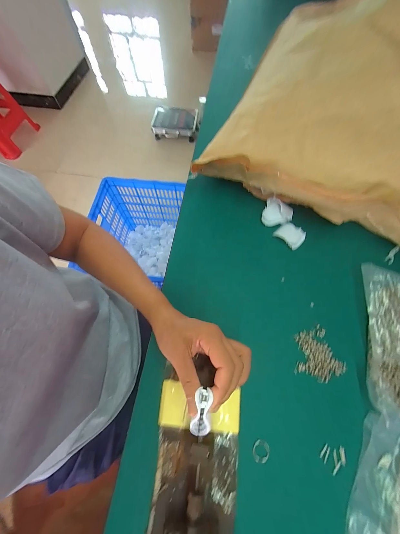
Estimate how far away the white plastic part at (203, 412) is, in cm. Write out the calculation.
Edge pixels: (206, 387), (199, 437)
Physical size ≈ 5.2 cm
Size in pixels = √((206 - 199)² + (437 - 387)²) = 50 px
Focal length ≈ 200 px
Distance = focal length × physical size / size in pixels = 200 × 5.2 / 50 = 20.8 cm
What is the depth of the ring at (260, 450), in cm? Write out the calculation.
Edge pixels: (260, 439), (260, 464)
Physical size ≈ 3.3 cm
Size in pixels = 464 - 439 = 25 px
Distance = focal length × physical size / size in pixels = 200 × 3.3 / 25 = 26.4 cm
